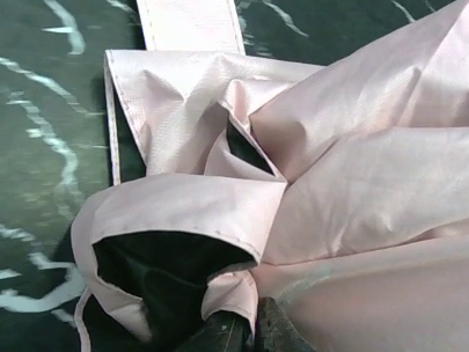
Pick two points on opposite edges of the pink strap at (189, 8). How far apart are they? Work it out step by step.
Real span ≈ 3.0 cm
Edge pixels: (138, 8), (234, 8)
Span in pixels = 234 − 138 = 96 px
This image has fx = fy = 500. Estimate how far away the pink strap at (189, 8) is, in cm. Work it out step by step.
Distance = focal length × real span / span in pixels = 500 × 3.0 / 96 = 15.6 cm
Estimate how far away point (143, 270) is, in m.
0.117
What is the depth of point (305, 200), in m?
0.124
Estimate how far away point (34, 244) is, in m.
0.130
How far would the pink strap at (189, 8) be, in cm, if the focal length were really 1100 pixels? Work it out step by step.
Distance = focal length × real span / span in pixels = 1100 × 3.0 / 96 = 34.4 cm
